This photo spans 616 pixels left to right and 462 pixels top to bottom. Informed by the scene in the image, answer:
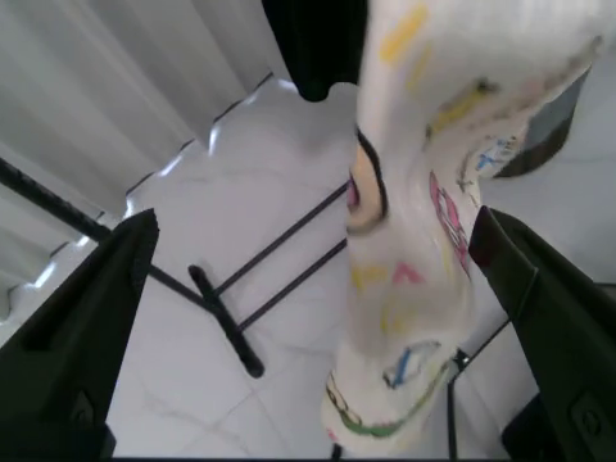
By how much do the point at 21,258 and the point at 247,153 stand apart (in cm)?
87.0

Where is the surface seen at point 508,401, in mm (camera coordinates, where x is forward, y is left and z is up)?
(690, -325, -277)

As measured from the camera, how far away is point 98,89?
1197 millimetres

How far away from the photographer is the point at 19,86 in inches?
41.80

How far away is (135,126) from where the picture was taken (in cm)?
135.6

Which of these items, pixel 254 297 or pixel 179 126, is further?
pixel 179 126

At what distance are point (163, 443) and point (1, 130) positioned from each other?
952 millimetres

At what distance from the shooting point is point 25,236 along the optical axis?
136.1 centimetres

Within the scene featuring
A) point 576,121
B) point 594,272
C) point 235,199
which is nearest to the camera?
point 594,272

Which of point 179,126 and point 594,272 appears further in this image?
point 179,126

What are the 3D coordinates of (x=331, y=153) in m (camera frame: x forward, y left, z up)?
(1.352, -0.075, 0.249)

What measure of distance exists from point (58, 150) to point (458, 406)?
1266 mm

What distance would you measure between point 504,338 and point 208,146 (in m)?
1.167

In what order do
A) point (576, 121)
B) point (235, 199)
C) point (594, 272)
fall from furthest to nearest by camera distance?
point (235, 199) → point (576, 121) → point (594, 272)

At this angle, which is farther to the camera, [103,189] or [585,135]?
[103,189]

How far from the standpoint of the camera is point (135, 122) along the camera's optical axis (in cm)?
134.5

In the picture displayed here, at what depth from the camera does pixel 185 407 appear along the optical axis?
108.9 cm

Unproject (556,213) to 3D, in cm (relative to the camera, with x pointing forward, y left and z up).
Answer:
(106.0, -61.1, 4.2)

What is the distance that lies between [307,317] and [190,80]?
0.878m

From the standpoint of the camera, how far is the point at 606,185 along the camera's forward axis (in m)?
1.056

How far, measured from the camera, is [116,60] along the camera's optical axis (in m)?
1.174

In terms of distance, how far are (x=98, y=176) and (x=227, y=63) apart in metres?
0.590

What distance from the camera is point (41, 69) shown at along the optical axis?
1.071 metres
